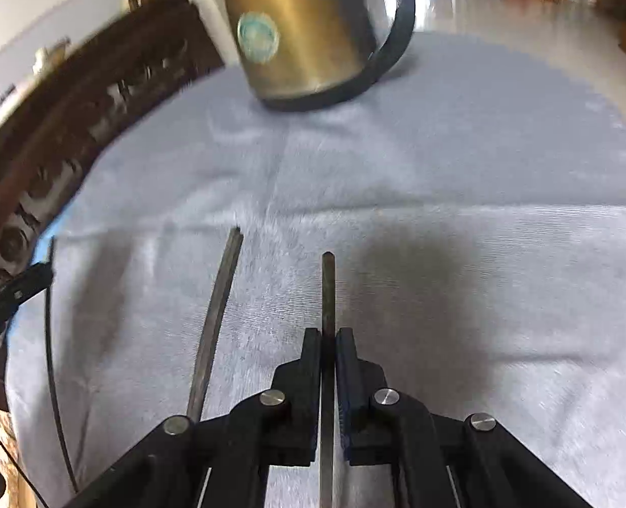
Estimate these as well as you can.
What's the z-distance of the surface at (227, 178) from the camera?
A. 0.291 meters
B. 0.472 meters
A. 0.291 meters

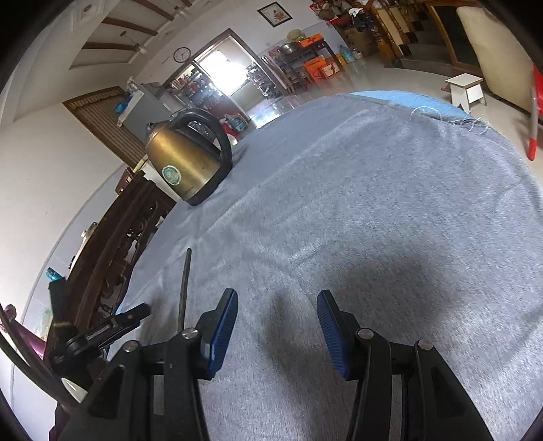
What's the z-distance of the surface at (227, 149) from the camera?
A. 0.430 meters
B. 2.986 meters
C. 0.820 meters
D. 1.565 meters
A. 0.430 meters

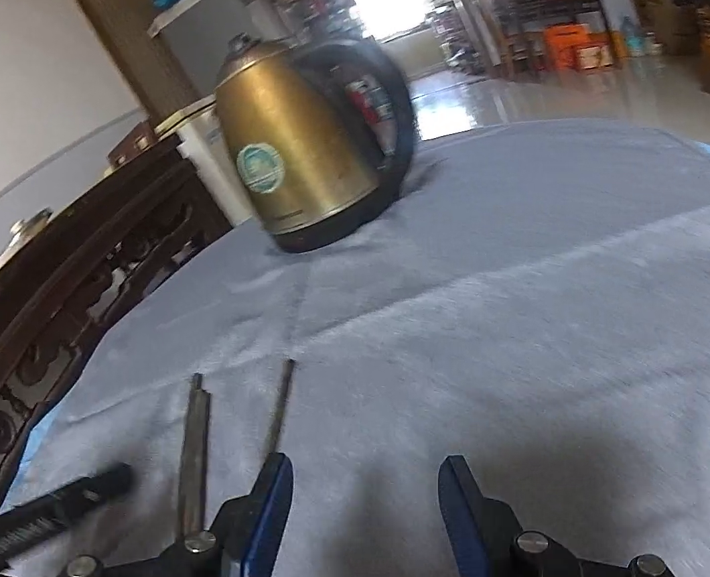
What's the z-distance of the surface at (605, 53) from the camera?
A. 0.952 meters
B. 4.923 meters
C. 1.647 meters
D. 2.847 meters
D. 2.847 meters

